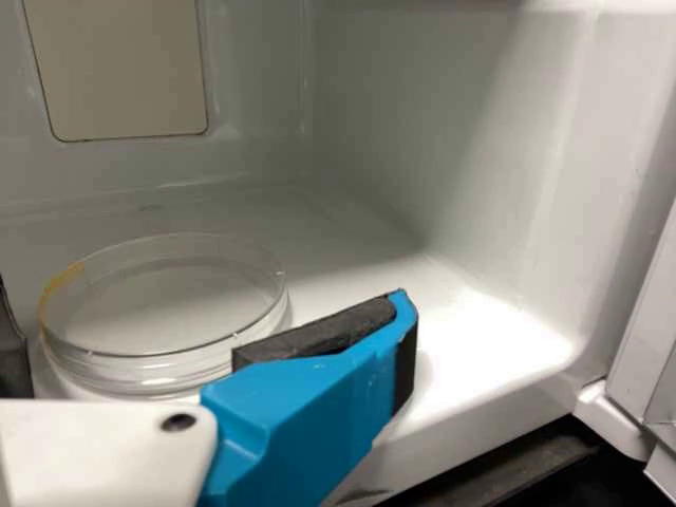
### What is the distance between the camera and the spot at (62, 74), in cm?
Roughly 30.8cm

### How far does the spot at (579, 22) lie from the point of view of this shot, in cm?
Roughly 16.9cm

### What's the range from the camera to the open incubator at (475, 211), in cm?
Roughly 24.0cm

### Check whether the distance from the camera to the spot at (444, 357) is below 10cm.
No

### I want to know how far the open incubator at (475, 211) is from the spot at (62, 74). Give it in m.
Roughly 0.272m

